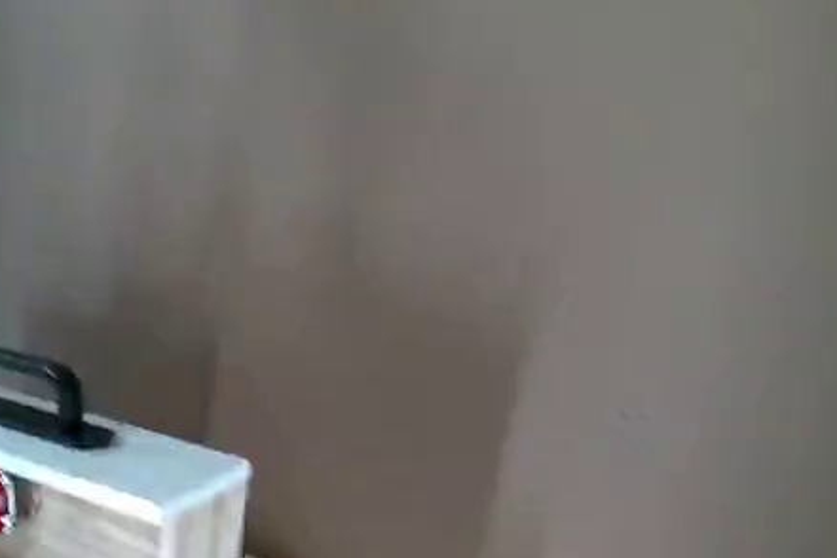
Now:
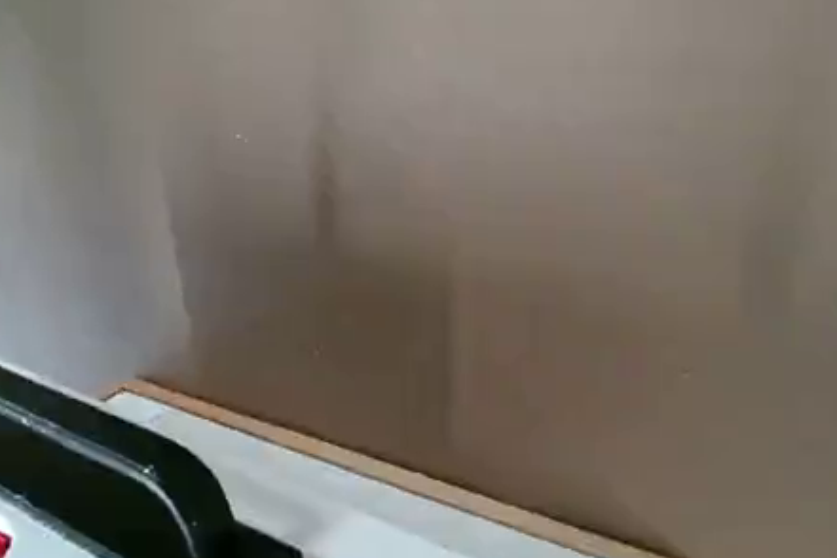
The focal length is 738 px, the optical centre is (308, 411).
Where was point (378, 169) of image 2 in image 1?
[173, 335]
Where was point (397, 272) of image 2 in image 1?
[177, 395]
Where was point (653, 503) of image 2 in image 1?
[306, 541]
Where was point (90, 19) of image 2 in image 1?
[7, 218]
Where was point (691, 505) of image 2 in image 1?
[325, 541]
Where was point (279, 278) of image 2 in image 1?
[103, 392]
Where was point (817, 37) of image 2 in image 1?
[366, 308]
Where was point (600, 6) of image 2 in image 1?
[285, 277]
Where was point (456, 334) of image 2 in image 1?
[207, 435]
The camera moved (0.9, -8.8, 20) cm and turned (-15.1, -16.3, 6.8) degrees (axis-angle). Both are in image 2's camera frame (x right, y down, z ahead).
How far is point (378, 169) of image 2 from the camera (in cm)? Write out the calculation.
Same point in image 1: (173, 335)
Lens distortion: small
Without the rotation = (173, 335) rotated by (15.1, 16.3, -6.8) degrees = (363, 135)
Disparity in y = 135 − 169 = -34 px
Pixels from centre = 135 − 411 = -276 px
Depth = (focal length × move down − pixels from centre × move ahead) / disparity = (738 × (-8.8) − (-276) × 20) / (-34) = (-6494.4 − (-5520)) / (-34) = -974.4 / (-34) = 28.7 cm
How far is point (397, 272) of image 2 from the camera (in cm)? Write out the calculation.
Same point in image 1: (177, 395)
Lens distortion: small
Without the rotation = (177, 395) rotated by (15.1, 16.3, -6.8) degrees = (375, 199)
Disparity in y = 199 − 272 = -73 px
Pixels from centre = 199 − 411 = -212 px
Depth = (focal length × move down − pixels from centre × move ahead) / disparity = (738 × (-8.8) − (-212) × 20) / (-73) = (-6494.4 − (-4240)) / (-73) = -2254.4 / (-73) = 30.9 cm
